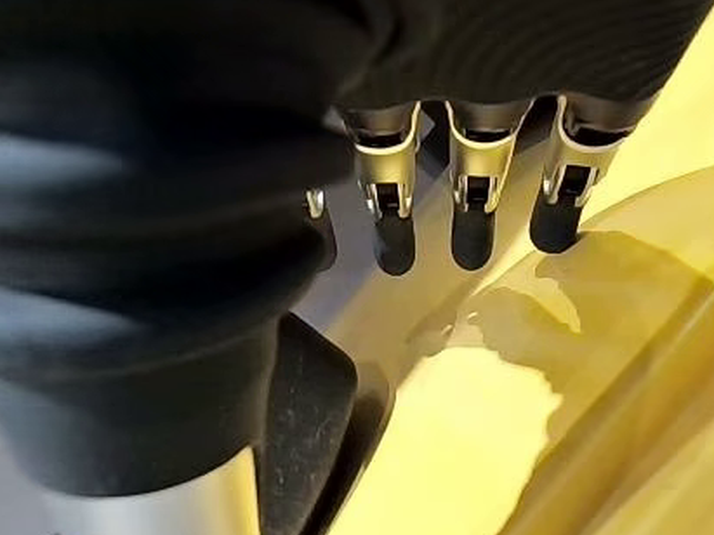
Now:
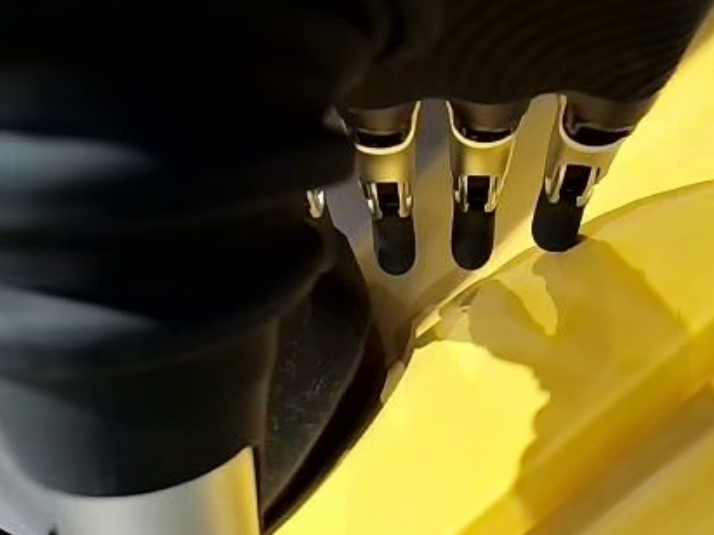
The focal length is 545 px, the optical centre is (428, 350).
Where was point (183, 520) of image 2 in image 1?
on the gripper
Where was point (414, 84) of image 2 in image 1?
on the gripper
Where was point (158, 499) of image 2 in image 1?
on the gripper
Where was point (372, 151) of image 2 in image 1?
on the gripper
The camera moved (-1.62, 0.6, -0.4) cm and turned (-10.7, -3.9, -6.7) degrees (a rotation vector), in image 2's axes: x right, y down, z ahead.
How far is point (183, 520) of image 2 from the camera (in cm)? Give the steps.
In image 1: it moves with the camera, so can't triangulate
Depth by eye ≈ 7.0 cm
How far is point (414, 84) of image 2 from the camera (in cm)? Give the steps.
In image 1: it moves with the camera, so can't triangulate
Depth by eye ≈ 8.3 cm
